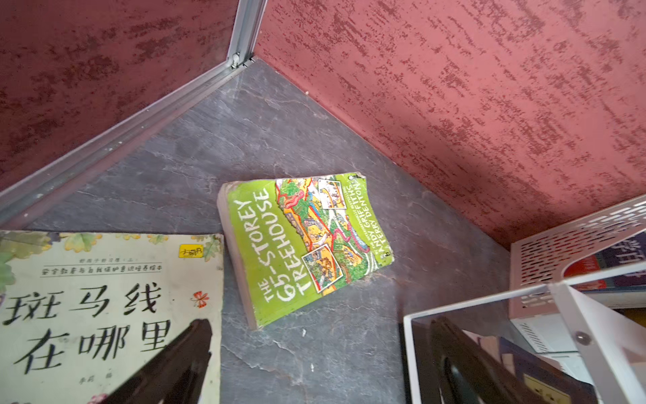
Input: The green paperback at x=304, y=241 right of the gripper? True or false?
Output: false
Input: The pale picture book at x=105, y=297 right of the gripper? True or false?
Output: false
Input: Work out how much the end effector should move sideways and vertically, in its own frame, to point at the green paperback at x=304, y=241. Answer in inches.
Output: Go 0.7 in left and 2.4 in down.
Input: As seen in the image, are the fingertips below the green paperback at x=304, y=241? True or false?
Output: True.
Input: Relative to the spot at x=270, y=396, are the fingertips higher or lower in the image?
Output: The fingertips are higher in the image.
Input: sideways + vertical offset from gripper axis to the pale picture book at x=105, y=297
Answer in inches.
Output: It's 6.1 in left and 1.8 in down.
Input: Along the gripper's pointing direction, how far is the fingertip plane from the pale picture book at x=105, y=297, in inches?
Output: 2.1 in or so.
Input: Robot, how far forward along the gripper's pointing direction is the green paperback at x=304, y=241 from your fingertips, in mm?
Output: The green paperback at x=304, y=241 is 139 mm ahead.
